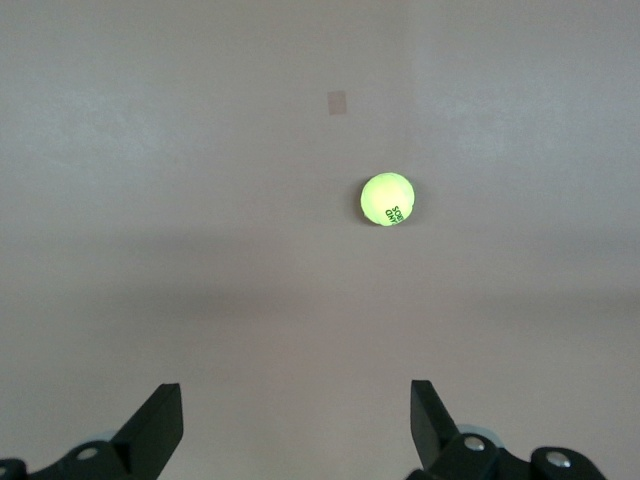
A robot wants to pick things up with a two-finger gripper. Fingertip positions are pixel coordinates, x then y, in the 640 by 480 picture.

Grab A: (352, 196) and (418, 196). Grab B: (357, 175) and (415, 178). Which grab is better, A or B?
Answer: A

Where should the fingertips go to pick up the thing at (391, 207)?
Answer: [[366, 225], [405, 169]]

